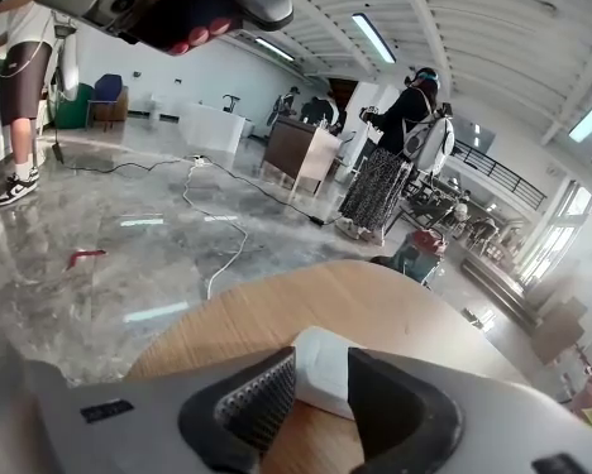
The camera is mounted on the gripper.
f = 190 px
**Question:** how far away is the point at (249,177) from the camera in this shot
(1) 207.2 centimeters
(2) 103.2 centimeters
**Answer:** 1

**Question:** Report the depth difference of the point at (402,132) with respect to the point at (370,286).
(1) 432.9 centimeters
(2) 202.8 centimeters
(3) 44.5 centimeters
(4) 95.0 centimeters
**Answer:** 4

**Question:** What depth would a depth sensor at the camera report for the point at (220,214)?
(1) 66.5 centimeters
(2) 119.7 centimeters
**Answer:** 2

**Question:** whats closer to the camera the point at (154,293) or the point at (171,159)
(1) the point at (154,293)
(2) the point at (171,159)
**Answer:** 1

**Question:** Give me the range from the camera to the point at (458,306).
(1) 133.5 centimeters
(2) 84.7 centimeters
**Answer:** 1

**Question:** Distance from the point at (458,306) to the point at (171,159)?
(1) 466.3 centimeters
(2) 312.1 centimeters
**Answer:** 2

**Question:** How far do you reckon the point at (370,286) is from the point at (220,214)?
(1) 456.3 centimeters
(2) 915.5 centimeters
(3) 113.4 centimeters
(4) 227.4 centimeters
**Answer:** 3

